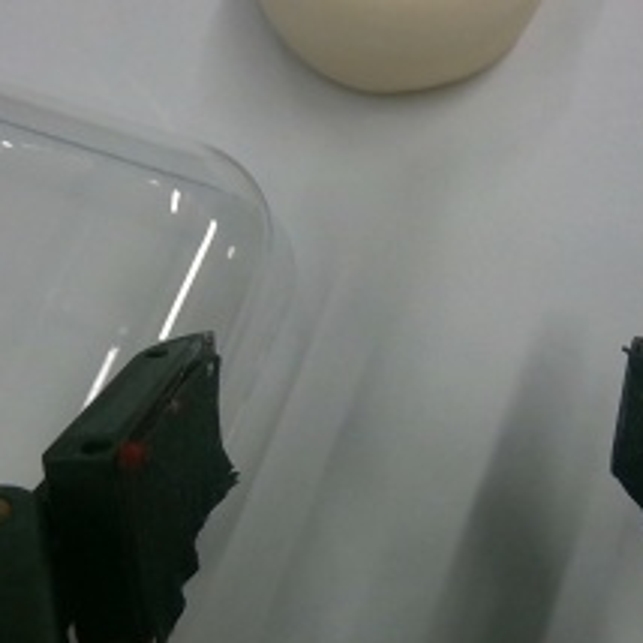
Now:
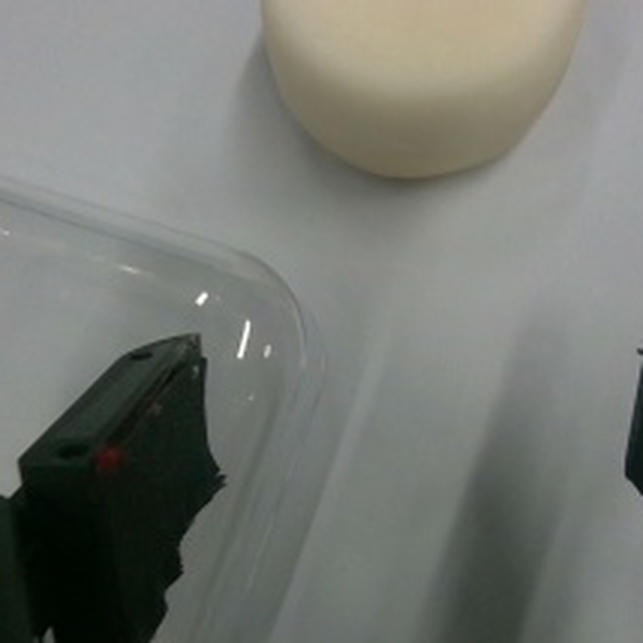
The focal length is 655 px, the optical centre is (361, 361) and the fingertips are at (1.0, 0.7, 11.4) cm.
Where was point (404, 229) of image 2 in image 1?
[382, 147]
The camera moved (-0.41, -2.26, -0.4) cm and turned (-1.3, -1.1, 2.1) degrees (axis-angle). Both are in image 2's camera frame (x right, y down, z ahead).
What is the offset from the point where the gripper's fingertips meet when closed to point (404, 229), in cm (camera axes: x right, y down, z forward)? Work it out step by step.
In image 1: (382, 147)
Lens distortion: small
With the camera's turn undone = (382, 147) rotated by (1.3, 1.1, -2.1) degrees = (387, 129)
Disparity in y = 129 - 229 = -100 px
Pixels from centre = 129 - 361 = -232 px
Depth = (focal length * move down - pixels from centre * move ahead) / disparity = (655 * (-2.26) - (-232) * (-0.4)) / (-100) = (-1480.3 - 92.8) / (-100) = -1573.1 / (-100) = 15.7 cm
Right of the camera = (x - centre x) * depth / focal length = (404 - 361) * 15.7 / 655 = 1.0 cm
Down from the camera = (y - centre y) * depth / focal length = (229 - 361) * 15.7 / 655 = -3.2 cm
Offset = (right, down, depth) - fingertips = (1.0, -3.2, 15.7) - (1.0, 0.7, 11.4) = (0.0, -3.9, 4.3) cm
Is that point where the fingertips would close? no
